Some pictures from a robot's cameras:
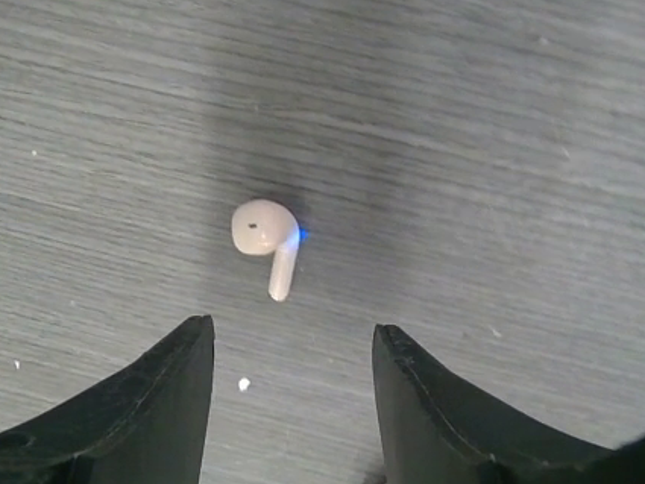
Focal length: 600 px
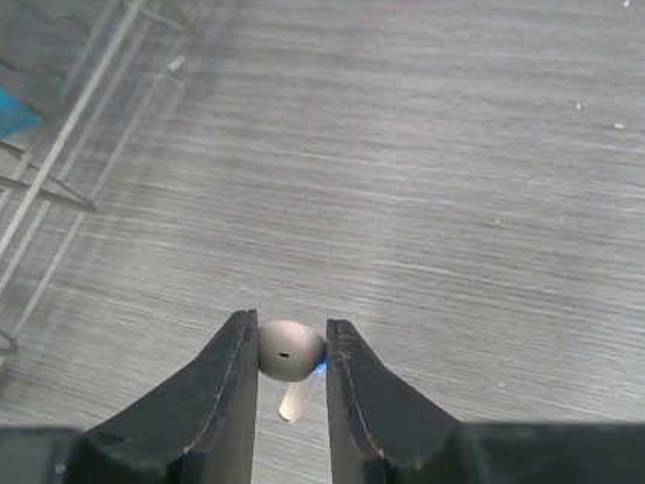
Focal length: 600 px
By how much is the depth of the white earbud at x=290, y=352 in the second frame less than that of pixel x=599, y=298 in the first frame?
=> 23 mm
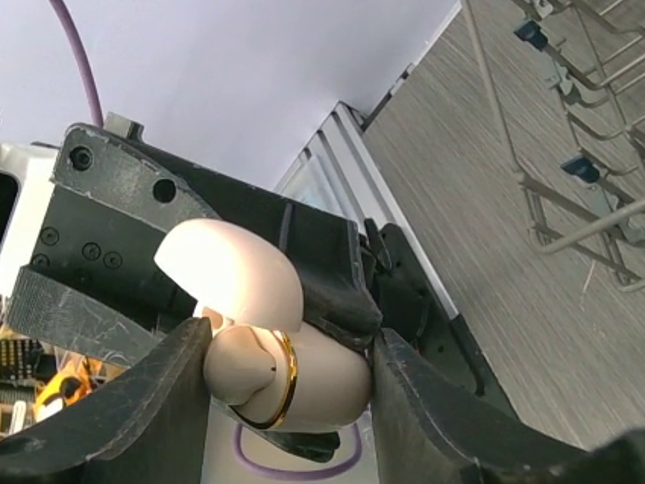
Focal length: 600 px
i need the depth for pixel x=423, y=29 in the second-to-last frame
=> around 331 mm
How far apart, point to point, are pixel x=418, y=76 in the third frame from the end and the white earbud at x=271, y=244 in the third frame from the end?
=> around 58 mm
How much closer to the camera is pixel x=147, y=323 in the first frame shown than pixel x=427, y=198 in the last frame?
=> 374 mm
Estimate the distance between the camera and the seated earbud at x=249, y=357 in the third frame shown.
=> around 123 mm
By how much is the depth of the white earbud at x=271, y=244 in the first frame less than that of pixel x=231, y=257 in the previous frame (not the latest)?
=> 175 mm
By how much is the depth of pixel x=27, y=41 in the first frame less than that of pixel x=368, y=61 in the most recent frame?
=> 539 mm
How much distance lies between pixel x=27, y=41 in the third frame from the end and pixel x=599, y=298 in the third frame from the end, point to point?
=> around 172 mm
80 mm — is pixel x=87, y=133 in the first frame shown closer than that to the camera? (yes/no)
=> no
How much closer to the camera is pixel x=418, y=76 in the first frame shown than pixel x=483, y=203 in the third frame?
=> 355 mm
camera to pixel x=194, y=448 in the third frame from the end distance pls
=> around 121 mm
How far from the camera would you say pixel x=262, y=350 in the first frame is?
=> around 188 mm
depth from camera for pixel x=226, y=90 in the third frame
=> around 677 mm
